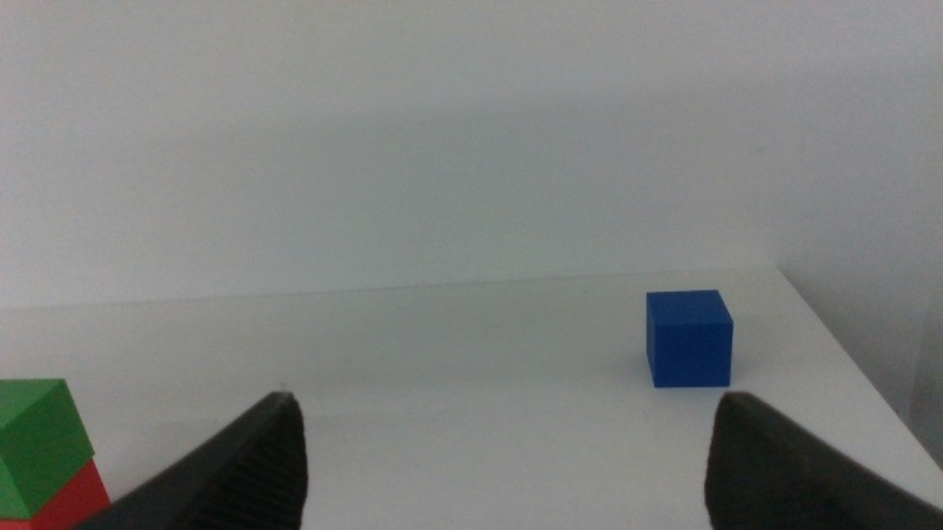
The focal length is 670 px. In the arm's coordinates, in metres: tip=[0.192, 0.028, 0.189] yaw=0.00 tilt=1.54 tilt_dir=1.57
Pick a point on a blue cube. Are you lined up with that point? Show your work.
Blue cube: at (687, 339)
Going straight down, the gripper lands: below the image
Offset right in the image ~ 0.126 m
Offset up in the image ~ 0.298 m
Image right, in the arm's axes = (cos(yaw), sin(yaw)) = (cos(0.00), sin(0.00)) = (1.000, 0.000)
Image up, in the arm's axes = (-sin(yaw), cos(yaw)) = (0.000, 1.000)
Move = offset right * image right + offset up * image up = 0.126 * (1.000, 0.000) + 0.298 * (0.000, 1.000) = (0.126, 0.298) m
New position = tip + move = (0.192, 0.028) + (0.126, 0.298) = (0.318, 0.326) m
Length of the move = sqrt(0.126**2 + 0.298**2) = 0.324 m
Lined up (within 0.02 m)? 0.324 >= 0.02, so no
